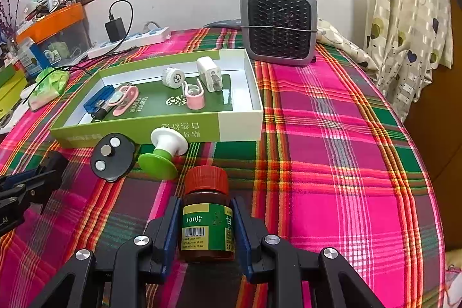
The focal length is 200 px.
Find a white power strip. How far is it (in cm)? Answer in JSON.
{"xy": [159, 35], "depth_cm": 41.8}
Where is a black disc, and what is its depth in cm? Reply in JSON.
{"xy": [118, 162], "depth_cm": 16.7}
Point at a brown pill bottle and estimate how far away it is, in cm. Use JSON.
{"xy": [206, 239], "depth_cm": 9.1}
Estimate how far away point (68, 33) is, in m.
0.480
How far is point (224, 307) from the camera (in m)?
0.094
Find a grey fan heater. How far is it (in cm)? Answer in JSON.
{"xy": [279, 15], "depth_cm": 21.4}
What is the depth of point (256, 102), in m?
0.181
